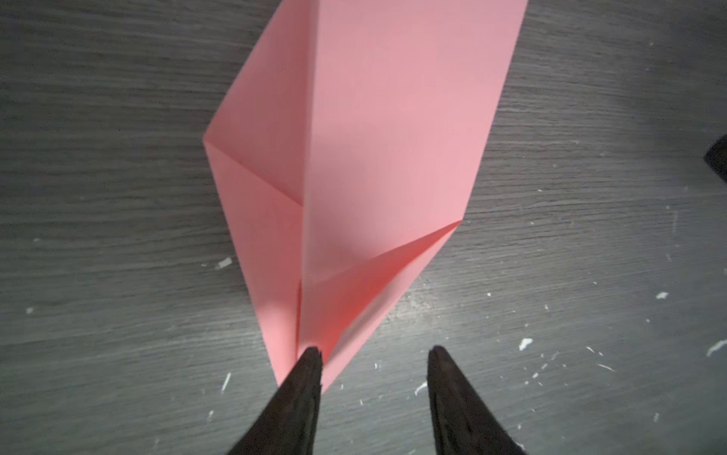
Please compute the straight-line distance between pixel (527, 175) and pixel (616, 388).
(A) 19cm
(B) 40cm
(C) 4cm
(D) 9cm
A

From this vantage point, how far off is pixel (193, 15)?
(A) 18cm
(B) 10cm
B

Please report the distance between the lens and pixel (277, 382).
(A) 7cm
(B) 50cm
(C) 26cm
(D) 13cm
D

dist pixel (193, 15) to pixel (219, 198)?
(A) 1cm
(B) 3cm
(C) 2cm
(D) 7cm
D

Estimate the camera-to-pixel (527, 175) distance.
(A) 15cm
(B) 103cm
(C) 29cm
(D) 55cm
A

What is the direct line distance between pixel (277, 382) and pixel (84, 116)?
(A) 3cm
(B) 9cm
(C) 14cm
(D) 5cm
C

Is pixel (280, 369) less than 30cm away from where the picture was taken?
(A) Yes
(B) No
A

